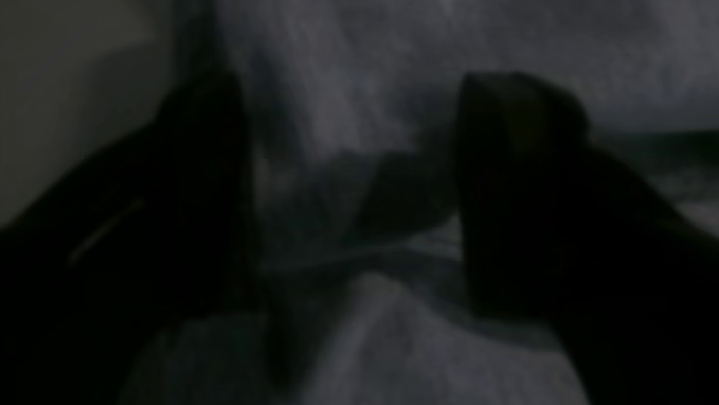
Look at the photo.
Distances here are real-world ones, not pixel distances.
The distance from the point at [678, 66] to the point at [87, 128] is fourteen centimetres.
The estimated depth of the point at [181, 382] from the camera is thirteen centimetres.
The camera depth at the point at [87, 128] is fourteen centimetres.
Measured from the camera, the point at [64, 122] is fourteen centimetres away.
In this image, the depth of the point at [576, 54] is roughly thirteen centimetres.
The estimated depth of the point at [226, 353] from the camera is thirteen centimetres.
